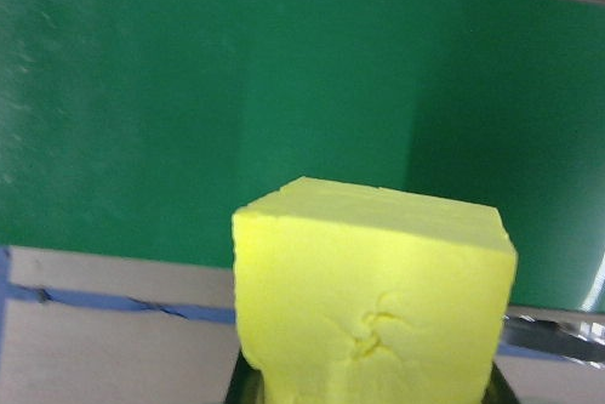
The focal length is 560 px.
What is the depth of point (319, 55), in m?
0.262
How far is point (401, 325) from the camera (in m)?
0.125
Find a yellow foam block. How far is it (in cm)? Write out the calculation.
Position in the image: (372, 291)
Edge pixels: (238, 318), (501, 318)
Span in pixels = 501 − 238 = 263 px
Physical span ≈ 5.9 cm
Distance = focal length × physical span / span in pixels = 560 × 5.9 / 263 = 12.6 cm
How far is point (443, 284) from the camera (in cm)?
12.1
